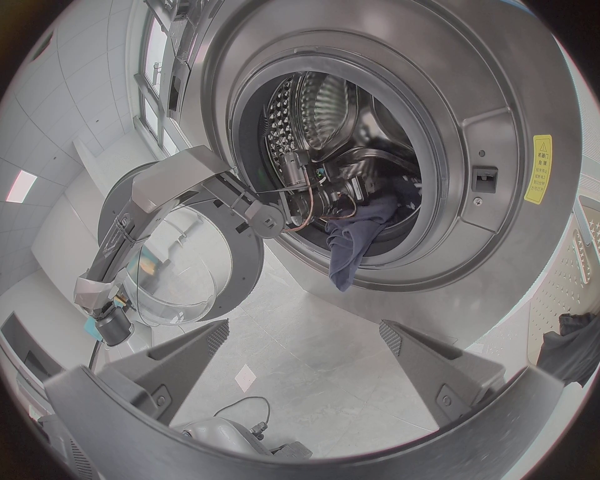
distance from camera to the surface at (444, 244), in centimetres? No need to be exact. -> 14
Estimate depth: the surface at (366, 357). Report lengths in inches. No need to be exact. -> 15
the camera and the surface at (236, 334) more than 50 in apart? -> No.
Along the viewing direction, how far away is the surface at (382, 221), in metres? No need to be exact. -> 0.28
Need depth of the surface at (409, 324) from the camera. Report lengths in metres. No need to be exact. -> 0.31
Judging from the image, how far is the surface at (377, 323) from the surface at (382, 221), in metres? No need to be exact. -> 0.35
